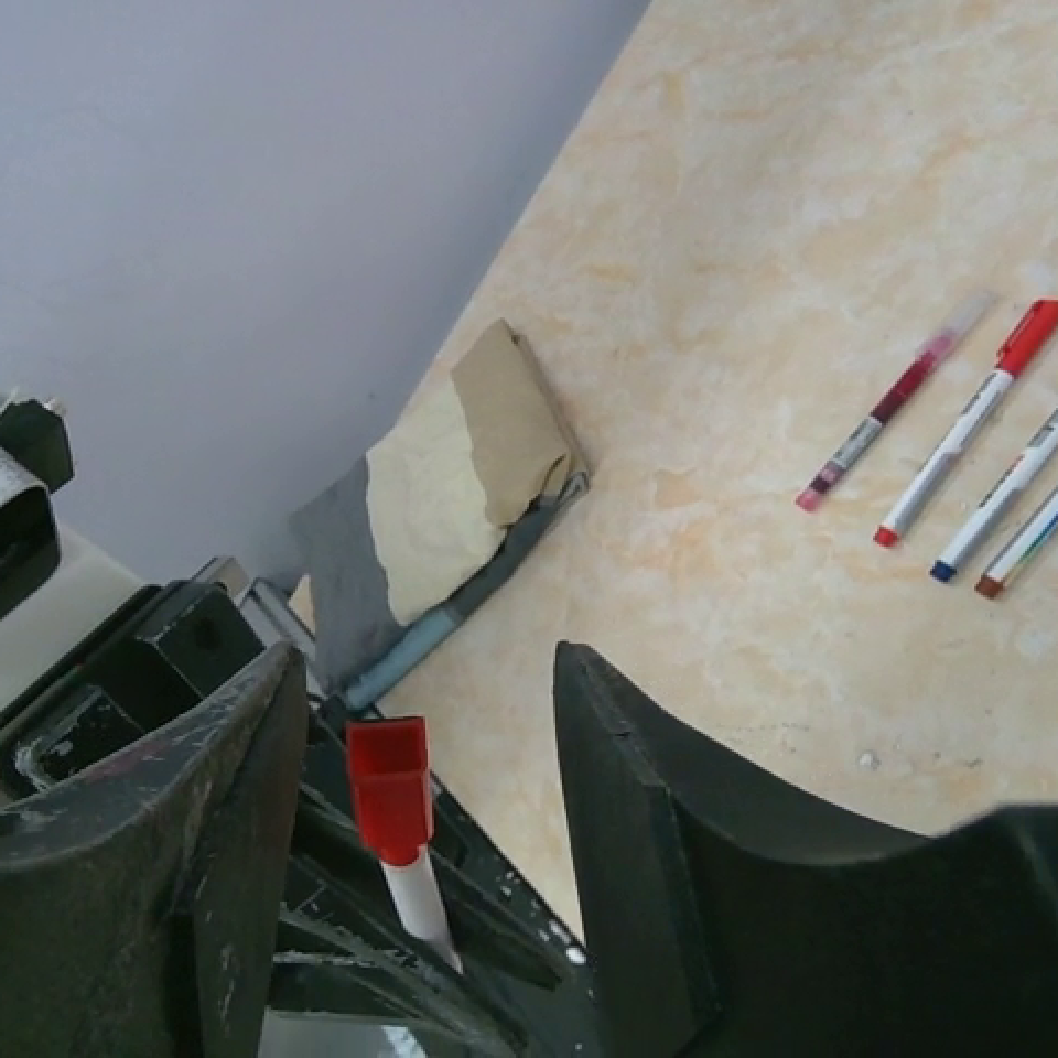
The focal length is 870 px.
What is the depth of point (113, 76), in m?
0.633
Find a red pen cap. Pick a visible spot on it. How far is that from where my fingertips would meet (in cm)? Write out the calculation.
Where the fingertips would meet: pixel (434, 653), depth: about 14.9 cm
Red pen cap: pixel (1045, 314), depth: about 40.7 cm
Forward = object depth - fingertip depth = 40.7 - 14.9 = 25.8 cm
Right of the fingertips: about 28.5 cm
Down from the fingertips: about -12.6 cm
Total distance = sqrt(forward^2 + right^2 + down^2) = sqrt(25.8^2 + 28.5^2 + (-12.6)^2) = 40.5 cm
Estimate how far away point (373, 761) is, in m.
0.141
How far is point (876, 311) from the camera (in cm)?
48.4
